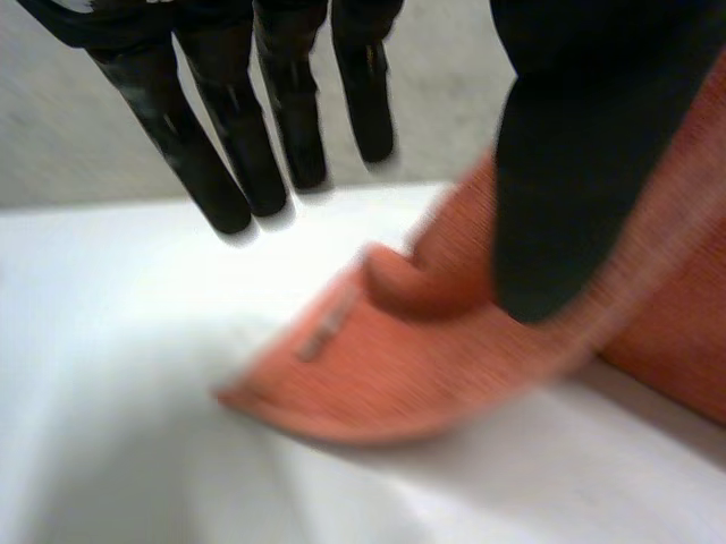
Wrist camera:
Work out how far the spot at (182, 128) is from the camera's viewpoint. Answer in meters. Its depth is about 0.120 m.
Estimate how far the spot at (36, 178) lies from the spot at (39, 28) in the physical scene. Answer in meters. Close to 0.161 m.
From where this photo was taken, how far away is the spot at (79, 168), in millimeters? 535 mm or so.
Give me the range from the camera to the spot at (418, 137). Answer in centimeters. The camera is 73.8 cm from the spot at (418, 137).
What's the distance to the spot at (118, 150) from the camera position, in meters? The camera is 0.543 m from the spot at (118, 150).
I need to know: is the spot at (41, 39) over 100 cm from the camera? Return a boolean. false
